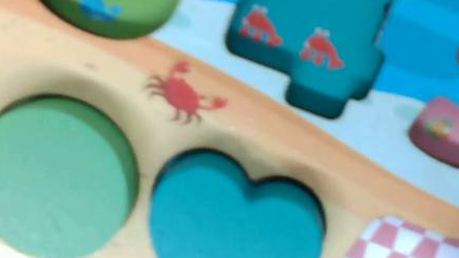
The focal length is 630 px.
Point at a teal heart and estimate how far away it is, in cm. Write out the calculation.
Location: (238, 242)
Opposite edges: (151, 234), (323, 234)
Size in pixels = 323 - 151 = 172 px
True size: about 3.2 cm
Distance from the camera = focal length * true size / size in pixels = 630 * 3.2 / 172 = 11.7 cm
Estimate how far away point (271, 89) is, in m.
0.115
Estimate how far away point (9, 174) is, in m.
0.120
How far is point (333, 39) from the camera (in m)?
0.114
